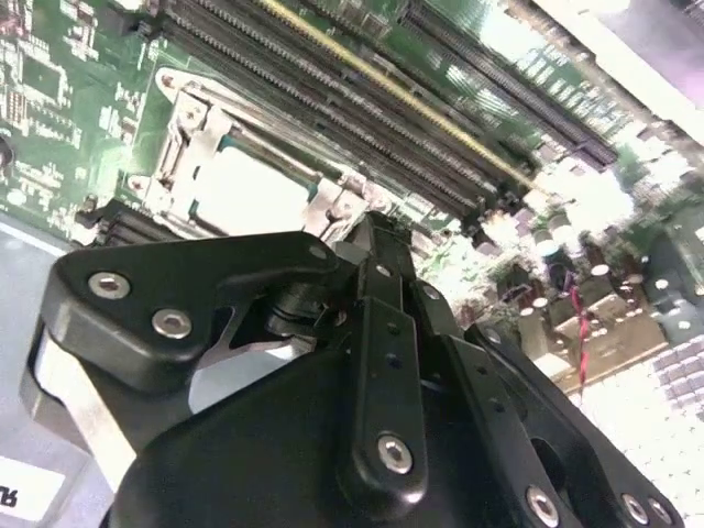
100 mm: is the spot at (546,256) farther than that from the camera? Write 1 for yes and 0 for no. 1
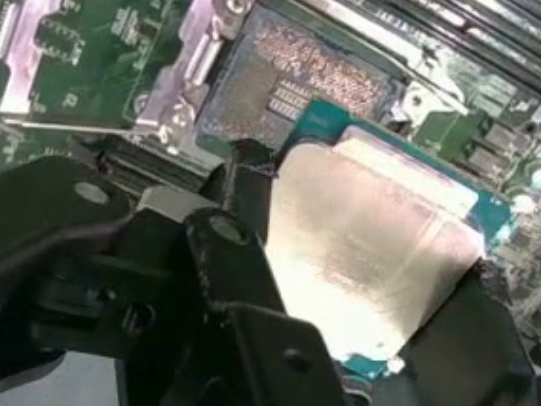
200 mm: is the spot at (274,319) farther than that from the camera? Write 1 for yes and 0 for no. 0
